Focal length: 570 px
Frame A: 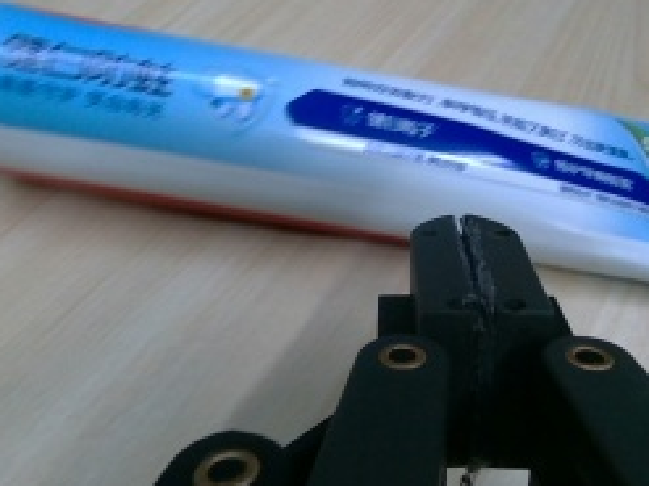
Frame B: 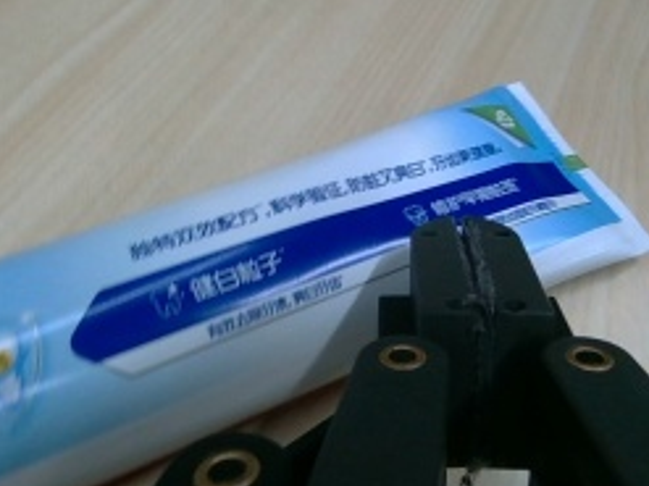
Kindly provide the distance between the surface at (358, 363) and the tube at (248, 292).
Approximately 0.046 m.
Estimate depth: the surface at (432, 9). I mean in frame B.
Approximately 0.177 m.
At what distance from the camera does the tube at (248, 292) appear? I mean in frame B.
Approximately 0.111 m.
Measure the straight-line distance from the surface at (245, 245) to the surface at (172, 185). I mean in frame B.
Approximately 0.036 m.
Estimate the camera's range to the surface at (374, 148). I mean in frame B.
Approximately 0.134 m.
